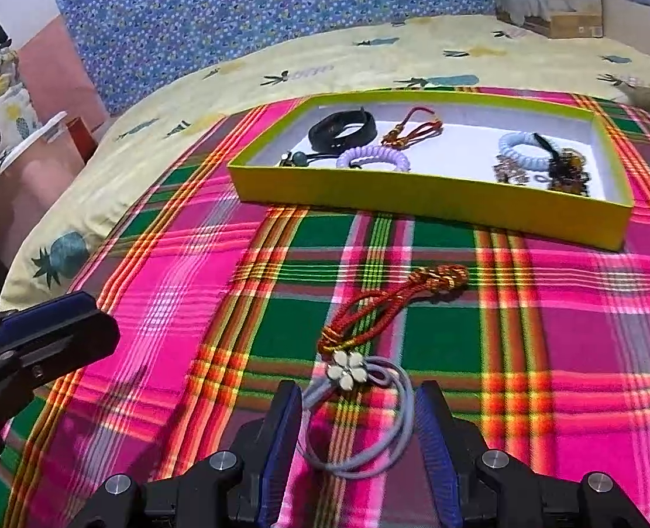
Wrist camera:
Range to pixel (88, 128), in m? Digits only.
1.236
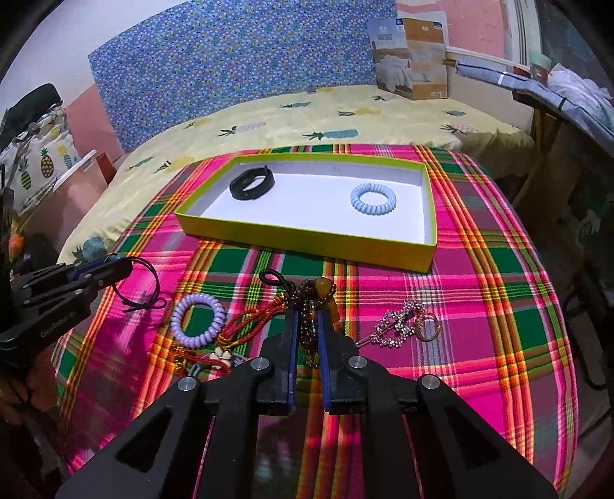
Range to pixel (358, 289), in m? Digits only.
0.185
